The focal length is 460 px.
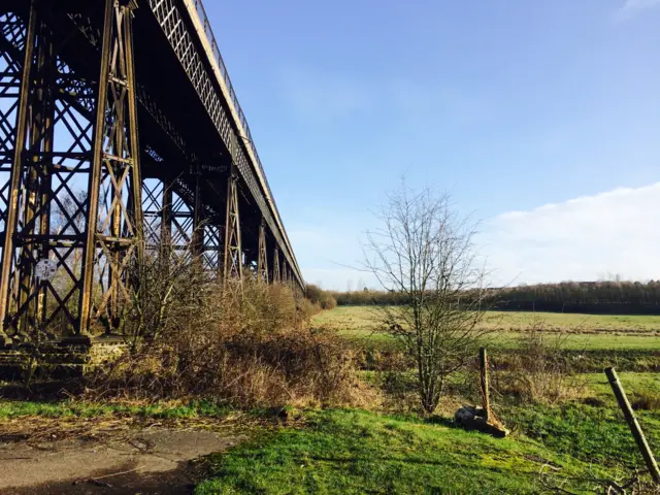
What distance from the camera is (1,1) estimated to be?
32.6 ft

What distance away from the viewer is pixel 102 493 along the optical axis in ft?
13.6

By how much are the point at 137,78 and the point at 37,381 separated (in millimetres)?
8877

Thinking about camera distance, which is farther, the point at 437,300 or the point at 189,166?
the point at 189,166

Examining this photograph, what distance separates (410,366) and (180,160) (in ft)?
42.9

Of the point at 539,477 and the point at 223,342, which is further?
the point at 223,342

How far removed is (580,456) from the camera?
322 inches

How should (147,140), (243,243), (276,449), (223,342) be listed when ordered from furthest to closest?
(243,243)
(147,140)
(223,342)
(276,449)

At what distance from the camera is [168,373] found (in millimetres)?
8156

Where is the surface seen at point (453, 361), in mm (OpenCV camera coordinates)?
(2661, 2461, 10039)

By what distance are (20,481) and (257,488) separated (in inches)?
87.1

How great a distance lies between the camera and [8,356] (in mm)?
8156

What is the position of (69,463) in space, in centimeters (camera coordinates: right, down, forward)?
(-268, 222, 479)

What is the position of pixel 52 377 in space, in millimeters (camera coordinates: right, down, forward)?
(-4825, 2265, 8070)

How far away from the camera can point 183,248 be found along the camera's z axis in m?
10.1

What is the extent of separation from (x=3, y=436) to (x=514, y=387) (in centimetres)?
1106

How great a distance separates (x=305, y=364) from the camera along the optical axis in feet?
29.6

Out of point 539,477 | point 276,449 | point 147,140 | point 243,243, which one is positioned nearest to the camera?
point 539,477

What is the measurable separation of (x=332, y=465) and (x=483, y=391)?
405 centimetres

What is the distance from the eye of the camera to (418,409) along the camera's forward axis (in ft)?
30.7

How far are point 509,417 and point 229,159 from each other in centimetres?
1362

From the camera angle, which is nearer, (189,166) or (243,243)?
(189,166)

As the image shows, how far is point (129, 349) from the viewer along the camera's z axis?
28.5ft
